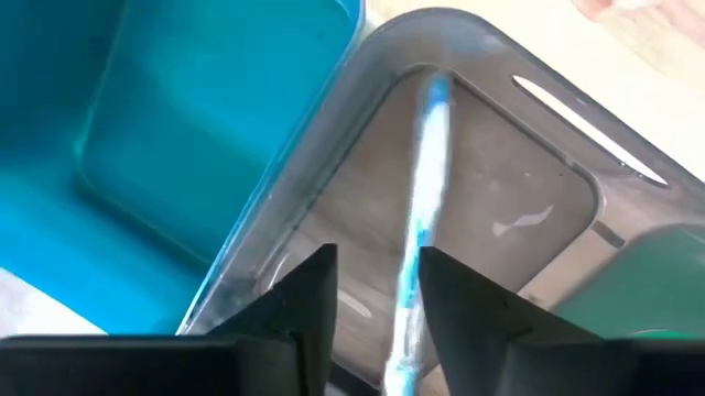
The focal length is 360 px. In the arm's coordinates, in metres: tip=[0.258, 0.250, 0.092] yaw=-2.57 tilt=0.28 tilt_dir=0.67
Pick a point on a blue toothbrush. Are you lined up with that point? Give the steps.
Blue toothbrush: at (424, 193)
Spot straight below the gripper: (420, 184)
Offset right in the image: about 0.003 m
Offset up in the image: about -0.004 m
Image right, in the arm's axes = (cos(yaw), sin(yaw)) = (cos(-2.57), sin(-2.57)) = (-0.841, -0.541)
Image up, in the arm's axes = (-sin(yaw), cos(yaw)) = (0.541, -0.841)
Move = offset right * image right + offset up * image up = 0.003 * (-0.841, -0.541) + (-0.004) * (0.541, -0.841) = (-0.005, 0.002) m
New position = tip + move = (0.258, 0.250) + (-0.005, 0.002) = (0.253, 0.252) m
Distance to move = sqrt((-0.005)^2 + 0.002^2) = 0.005 m
Lined up (within 0.02 m)? 0.005 < 0.02, so yes
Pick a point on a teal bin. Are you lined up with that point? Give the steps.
Teal bin: at (188, 110)
Spot straight below the gripper: (420, 184)
Offset right in the image: about -0.123 m
Offset up in the image: about 0.034 m
Image right, in the arm's axes = (cos(yaw), sin(yaw)) = (cos(-2.57), sin(-2.57)) = (-0.841, -0.541)
Image up, in the arm's axes = (-sin(yaw), cos(yaw)) = (0.541, -0.841)
Move = offset right * image right + offset up * image up = -0.123 * (-0.841, -0.541) + 0.034 * (0.541, -0.841) = (0.122, 0.038) m
New position = tip + move = (0.258, 0.250) + (0.122, 0.038) = (0.380, 0.288) m
Distance to move = sqrt(0.122^2 + 0.038^2) = 0.128 m
Lined up (within 0.02 m)? 0.128 >= 0.02, so no
